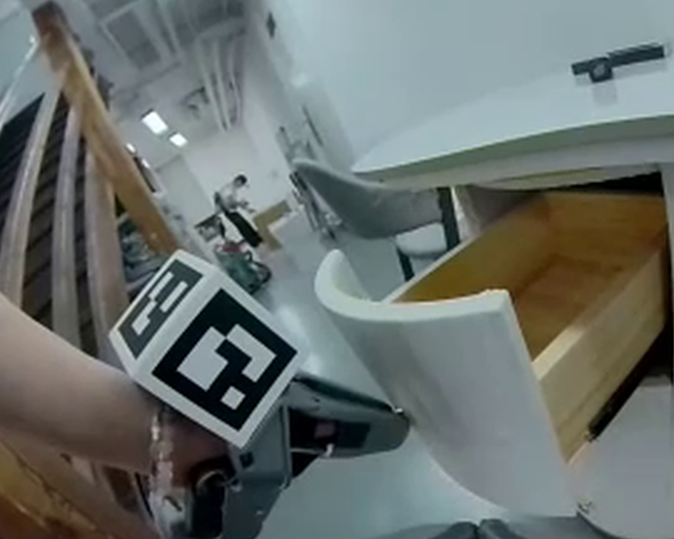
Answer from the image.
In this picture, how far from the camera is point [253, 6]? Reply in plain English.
From the lens, point [253, 6] is about 10.6 feet away.
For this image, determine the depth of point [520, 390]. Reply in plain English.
From the lens, point [520, 390] is about 0.5 feet away.
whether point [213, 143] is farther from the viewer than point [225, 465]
yep
